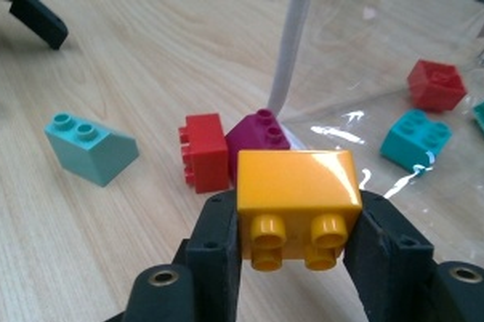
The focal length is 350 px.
Question: How wide is the yellow brick at [300, 205] where the fingers would close on it, in mm?
Answer: 31

Question: whats closer to the camera the yellow brick at [300, 205] or the teal brick at [95, 149]
Answer: yellow brick

Question: How far off is the teal brick at [95, 149] from the yellow brick at [300, 205], in mm?
Answer: 135

